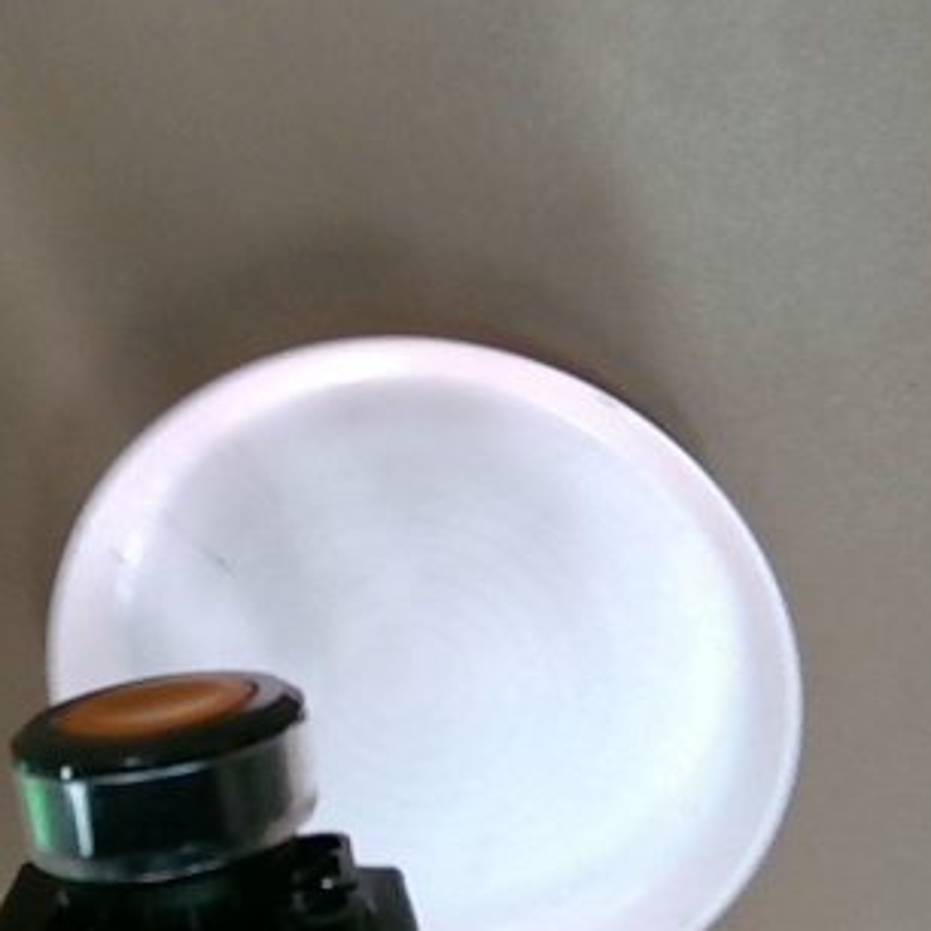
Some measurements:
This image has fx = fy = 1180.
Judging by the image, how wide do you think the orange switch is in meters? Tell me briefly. Somewhere near 0.033 m.
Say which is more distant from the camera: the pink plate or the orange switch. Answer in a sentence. The pink plate is the more distant one.
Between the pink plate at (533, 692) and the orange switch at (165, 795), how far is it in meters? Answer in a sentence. It comes to 0.183 m.
